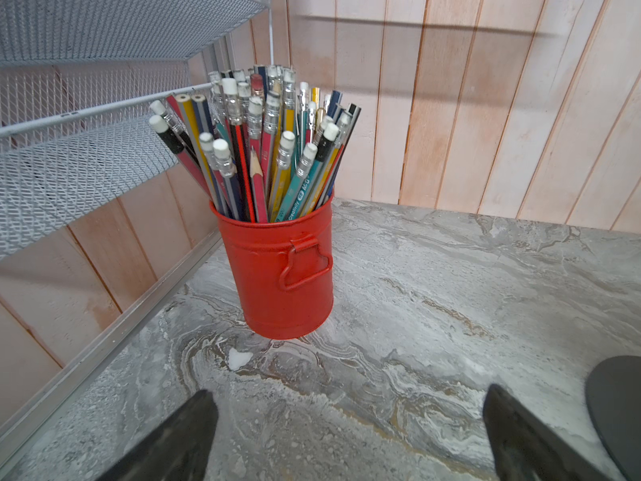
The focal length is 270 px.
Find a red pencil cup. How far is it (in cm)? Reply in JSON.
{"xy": [281, 254], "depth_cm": 18.8}
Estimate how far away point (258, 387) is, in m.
0.204
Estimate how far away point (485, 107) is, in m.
0.378
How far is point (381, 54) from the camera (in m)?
0.371
